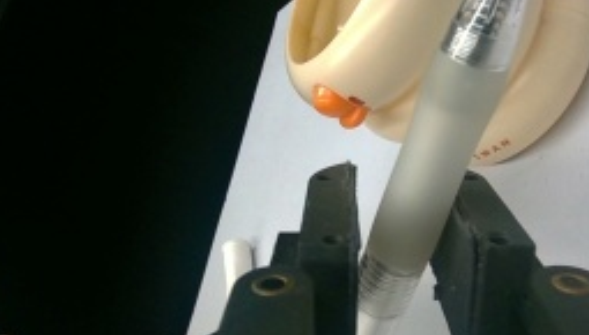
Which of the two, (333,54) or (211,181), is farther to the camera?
(211,181)

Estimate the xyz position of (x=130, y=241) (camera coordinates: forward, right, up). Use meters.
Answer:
(1.209, -0.378, -0.173)

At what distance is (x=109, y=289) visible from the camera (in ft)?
3.89

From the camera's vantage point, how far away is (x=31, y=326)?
1131mm

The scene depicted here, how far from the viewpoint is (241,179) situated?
540 millimetres

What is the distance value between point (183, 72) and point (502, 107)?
117.4 centimetres

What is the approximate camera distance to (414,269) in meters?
0.09

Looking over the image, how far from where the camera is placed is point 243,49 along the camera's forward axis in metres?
1.34

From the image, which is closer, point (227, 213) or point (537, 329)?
point (537, 329)

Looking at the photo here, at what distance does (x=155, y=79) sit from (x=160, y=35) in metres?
0.11

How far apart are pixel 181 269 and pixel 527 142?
3.779 ft

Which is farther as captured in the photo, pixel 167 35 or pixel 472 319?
pixel 167 35

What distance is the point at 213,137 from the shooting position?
4.269 feet

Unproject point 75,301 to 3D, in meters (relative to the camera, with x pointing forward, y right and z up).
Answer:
(1.158, -0.483, -0.298)

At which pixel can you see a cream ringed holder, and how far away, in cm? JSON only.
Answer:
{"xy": [553, 28], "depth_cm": 17.3}

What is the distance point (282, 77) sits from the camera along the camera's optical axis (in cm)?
52.7

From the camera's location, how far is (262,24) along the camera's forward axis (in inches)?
53.95

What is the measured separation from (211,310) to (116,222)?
775 mm

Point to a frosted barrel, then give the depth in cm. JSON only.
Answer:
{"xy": [433, 149], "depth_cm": 7.9}
